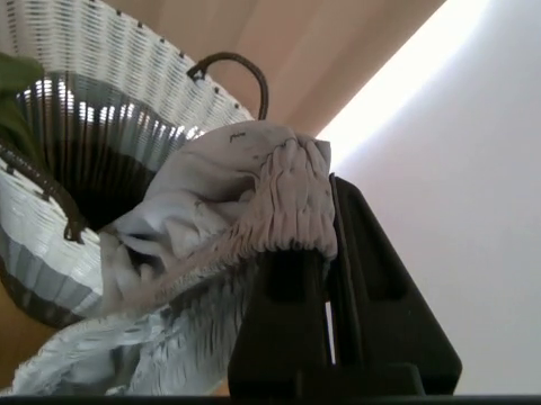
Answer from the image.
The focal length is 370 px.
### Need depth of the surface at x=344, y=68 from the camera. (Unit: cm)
The depth is 83.9 cm.

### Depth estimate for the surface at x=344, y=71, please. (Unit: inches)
It's roughly 33.2 in from the lens.

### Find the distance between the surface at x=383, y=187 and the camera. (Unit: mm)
It's roughly 787 mm from the lens.

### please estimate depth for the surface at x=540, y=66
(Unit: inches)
It's 21.8 in away.

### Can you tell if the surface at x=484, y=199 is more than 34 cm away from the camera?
yes

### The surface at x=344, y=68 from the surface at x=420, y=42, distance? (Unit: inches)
Straight line: 6.9 in.

